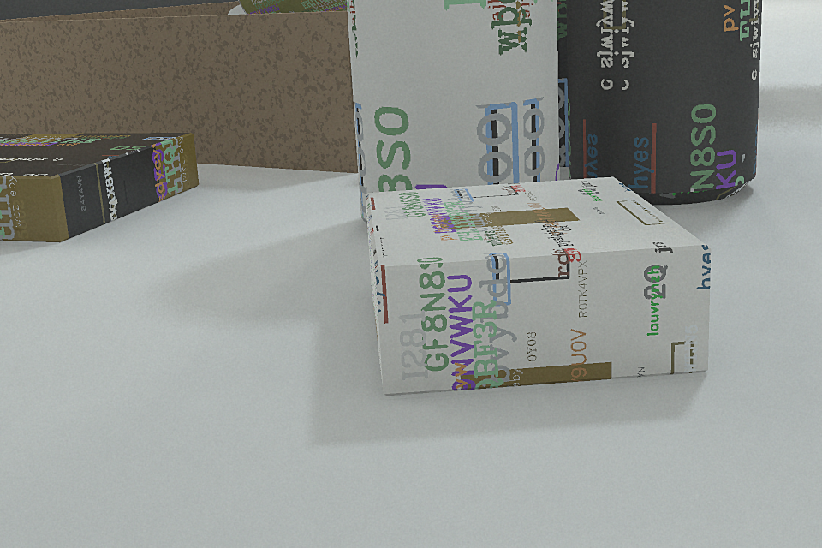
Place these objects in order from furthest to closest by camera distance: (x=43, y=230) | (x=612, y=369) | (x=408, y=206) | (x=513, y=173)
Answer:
(x=43, y=230)
(x=513, y=173)
(x=408, y=206)
(x=612, y=369)

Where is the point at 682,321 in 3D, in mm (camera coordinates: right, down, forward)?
(60, 11, 238)

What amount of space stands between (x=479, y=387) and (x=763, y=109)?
0.467 meters

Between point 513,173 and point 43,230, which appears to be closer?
point 513,173

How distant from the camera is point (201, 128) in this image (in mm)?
554

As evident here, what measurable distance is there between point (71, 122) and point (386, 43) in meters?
0.310

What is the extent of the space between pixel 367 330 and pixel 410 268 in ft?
0.184

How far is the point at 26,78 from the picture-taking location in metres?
0.615

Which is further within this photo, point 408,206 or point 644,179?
point 644,179

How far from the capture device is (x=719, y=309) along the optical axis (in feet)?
0.936

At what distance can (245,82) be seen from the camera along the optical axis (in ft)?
1.739

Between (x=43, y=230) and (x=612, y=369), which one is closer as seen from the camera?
(x=612, y=369)

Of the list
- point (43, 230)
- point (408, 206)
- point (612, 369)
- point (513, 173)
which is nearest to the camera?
point (612, 369)

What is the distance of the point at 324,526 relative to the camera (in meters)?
0.184

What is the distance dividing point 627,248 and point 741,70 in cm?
19.2

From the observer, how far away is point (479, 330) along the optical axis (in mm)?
236

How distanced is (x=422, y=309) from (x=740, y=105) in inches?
8.57

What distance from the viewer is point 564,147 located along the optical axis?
1.616 feet

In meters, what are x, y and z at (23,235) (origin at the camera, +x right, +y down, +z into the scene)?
(-0.147, -0.015, 0.405)

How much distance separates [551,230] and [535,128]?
0.118 meters

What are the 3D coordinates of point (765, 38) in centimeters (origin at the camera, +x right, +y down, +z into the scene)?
(39.0, -25.9, 117.4)

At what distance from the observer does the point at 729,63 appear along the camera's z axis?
0.392 m

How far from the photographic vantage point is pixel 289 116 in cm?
52.1
